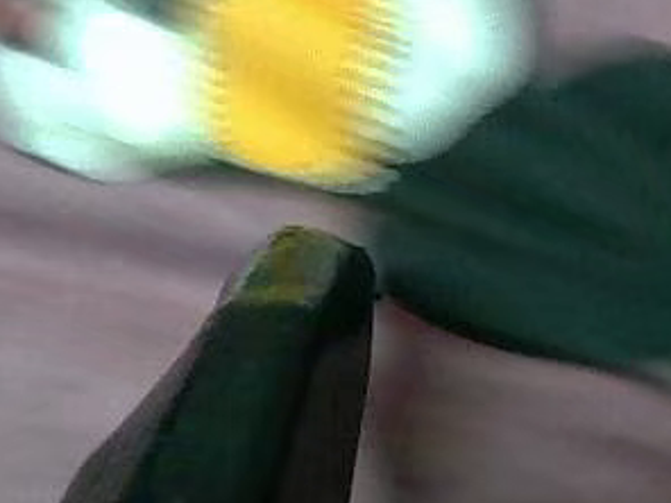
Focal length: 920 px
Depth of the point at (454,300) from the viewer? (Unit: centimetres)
11.1 cm.
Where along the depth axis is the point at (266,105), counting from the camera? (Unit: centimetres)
12.3 cm.
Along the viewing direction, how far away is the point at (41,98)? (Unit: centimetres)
13.9 cm.
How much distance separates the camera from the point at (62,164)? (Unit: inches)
5.4 in.
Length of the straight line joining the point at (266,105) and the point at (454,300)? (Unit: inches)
1.4 in.
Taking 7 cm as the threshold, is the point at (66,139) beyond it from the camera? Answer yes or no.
Yes.
